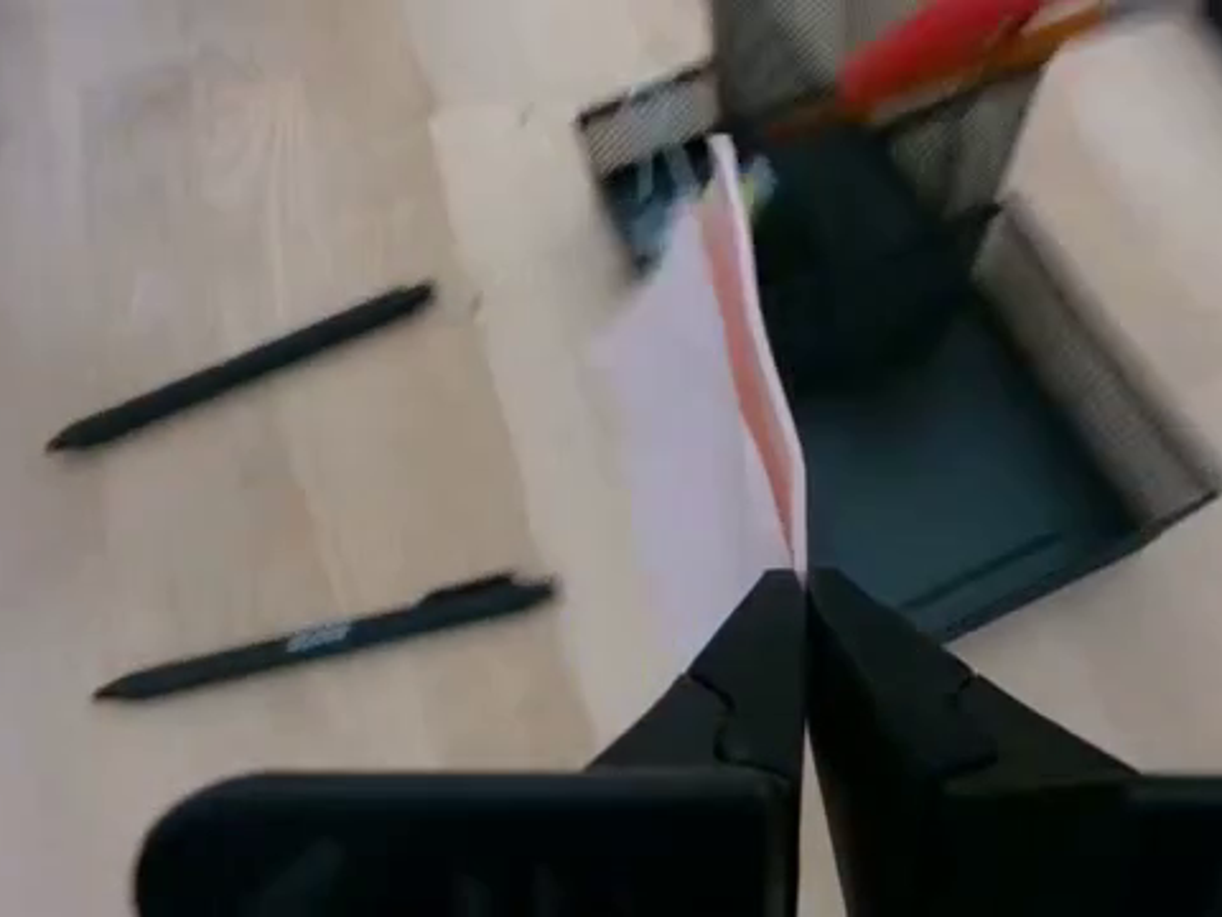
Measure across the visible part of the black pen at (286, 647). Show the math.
True size ≈ 14.7 cm
Edge pixels: (95, 696), (552, 581)
Size in pixels = sqrt((552 - 95)^2 + (696 - 581)^2) = 471 px
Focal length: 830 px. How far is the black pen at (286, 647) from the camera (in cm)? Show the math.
Depth = focal length * true size / size in pixels = 830 * 14.7 / 471 = 25.9 cm
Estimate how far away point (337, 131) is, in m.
0.335
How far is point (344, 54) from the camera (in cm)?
35.0
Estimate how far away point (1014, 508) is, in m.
0.254
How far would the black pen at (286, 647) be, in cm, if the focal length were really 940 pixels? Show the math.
Depth = focal length * true size / size in pixels = 940 * 14.7 / 471 = 29.3 cm
